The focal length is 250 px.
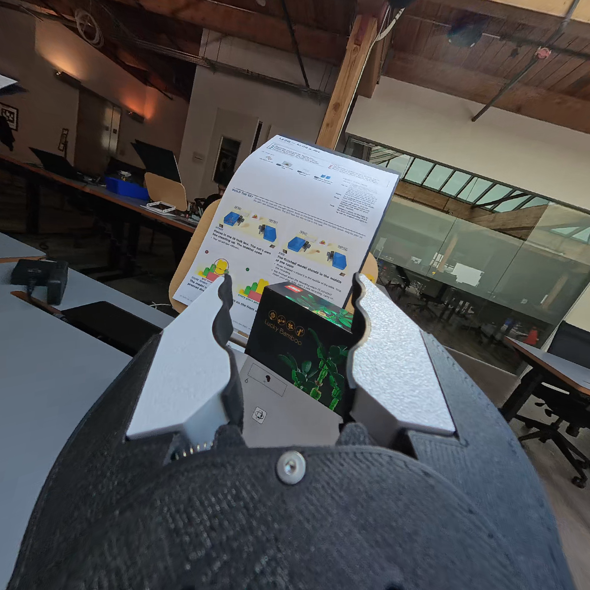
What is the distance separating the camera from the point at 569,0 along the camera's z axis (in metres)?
1.894

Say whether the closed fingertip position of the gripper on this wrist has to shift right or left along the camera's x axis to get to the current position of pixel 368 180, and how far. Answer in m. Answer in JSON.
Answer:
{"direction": "right", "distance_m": 0.142}

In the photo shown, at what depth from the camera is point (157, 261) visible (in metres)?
3.027

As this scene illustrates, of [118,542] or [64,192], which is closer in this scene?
[118,542]

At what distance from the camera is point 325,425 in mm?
283

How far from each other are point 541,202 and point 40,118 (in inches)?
319.55

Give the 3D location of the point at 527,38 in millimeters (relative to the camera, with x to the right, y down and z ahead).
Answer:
(2294, -2534, 2446)

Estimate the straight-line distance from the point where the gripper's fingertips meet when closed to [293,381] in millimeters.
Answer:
191

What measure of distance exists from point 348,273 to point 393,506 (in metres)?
0.383

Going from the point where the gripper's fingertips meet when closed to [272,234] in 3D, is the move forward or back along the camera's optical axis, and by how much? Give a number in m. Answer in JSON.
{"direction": "forward", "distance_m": 0.287}

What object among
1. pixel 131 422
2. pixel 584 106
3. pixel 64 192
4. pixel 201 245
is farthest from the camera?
pixel 584 106

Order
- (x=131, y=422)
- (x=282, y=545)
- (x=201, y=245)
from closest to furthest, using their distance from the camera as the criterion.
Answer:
(x=282, y=545) < (x=131, y=422) < (x=201, y=245)

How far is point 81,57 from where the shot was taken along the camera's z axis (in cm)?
469.3

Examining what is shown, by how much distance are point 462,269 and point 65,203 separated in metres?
5.946

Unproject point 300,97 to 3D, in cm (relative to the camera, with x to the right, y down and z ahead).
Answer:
(9.9, -325.9, 409.2)

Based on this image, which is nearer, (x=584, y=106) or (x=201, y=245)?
(x=201, y=245)

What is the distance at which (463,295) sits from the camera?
3.803 m

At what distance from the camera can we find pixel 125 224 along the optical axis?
220.6 centimetres

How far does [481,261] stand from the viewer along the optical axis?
359.9 cm

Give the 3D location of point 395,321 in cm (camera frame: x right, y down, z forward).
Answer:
(3.9, 1.0, 9.5)

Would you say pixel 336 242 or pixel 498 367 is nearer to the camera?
pixel 336 242

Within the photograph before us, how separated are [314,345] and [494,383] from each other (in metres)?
4.020

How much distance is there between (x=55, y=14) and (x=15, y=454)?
7.432 meters

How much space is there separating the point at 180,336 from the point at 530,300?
16.028 ft

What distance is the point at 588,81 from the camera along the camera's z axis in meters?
2.671

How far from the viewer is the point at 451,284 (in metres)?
3.771

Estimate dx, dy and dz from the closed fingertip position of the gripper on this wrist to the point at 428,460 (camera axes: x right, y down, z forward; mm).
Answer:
(31, 50, -98)
